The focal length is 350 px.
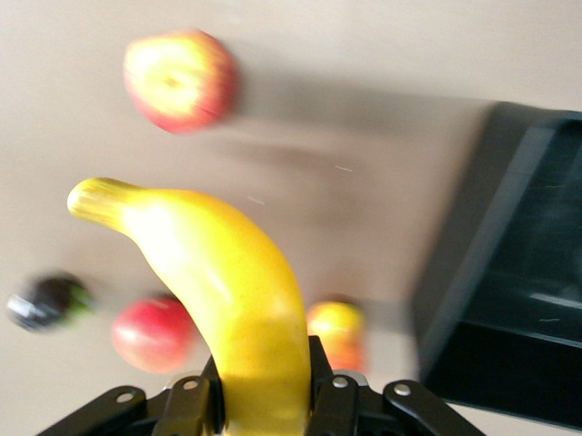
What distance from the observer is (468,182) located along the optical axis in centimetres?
27.7

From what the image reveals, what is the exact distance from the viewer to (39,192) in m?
0.364

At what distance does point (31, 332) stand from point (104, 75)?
1.246 ft

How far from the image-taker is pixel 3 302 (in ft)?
1.482

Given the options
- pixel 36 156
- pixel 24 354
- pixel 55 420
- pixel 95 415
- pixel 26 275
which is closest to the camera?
pixel 95 415

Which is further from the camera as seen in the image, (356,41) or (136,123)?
(136,123)

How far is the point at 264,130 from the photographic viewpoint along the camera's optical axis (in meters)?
0.307

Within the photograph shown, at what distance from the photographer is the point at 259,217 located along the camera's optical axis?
34.8cm

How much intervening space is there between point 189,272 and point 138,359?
31.6 centimetres

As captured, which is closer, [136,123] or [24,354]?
[136,123]

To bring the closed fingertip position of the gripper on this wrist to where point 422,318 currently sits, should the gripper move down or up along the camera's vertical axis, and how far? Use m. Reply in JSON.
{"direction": "down", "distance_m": 0.022}

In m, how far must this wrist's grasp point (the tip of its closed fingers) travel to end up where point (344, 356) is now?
0.211

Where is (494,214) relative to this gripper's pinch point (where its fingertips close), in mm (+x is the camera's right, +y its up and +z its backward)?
(135, 67, -53)

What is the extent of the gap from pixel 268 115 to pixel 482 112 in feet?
0.569

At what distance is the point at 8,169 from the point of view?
355mm

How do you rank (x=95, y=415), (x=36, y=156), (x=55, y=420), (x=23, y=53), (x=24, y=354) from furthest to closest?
1. (x=55, y=420)
2. (x=24, y=354)
3. (x=36, y=156)
4. (x=23, y=53)
5. (x=95, y=415)

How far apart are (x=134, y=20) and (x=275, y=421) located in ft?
0.995

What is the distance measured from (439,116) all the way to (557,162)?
0.106 m

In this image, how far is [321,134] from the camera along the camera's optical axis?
0.994 ft

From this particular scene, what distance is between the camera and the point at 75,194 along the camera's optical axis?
0.404 feet

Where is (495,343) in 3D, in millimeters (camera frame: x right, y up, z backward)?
(206, -125, -358)

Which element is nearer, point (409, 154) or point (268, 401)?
point (268, 401)

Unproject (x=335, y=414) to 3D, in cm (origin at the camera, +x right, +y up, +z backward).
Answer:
(1.1, -5.1, -9.3)

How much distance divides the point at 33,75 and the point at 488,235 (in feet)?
1.270

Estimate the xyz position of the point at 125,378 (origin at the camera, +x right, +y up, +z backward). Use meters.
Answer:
(-0.239, -0.223, -0.497)

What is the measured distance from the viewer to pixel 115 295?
422 millimetres

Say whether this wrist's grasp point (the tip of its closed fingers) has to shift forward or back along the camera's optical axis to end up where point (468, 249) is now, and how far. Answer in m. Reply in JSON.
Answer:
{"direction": "forward", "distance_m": 0.078}
